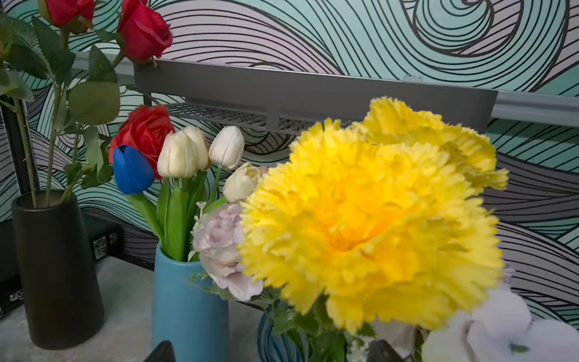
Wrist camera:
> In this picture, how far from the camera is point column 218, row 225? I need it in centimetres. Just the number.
18.6
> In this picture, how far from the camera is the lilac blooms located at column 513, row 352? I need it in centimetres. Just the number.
12.5
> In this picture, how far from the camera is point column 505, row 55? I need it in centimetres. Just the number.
38.2
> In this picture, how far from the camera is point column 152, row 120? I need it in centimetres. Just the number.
28.6
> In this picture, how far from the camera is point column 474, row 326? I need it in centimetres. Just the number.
12.9
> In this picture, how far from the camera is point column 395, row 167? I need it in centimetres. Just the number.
8.8
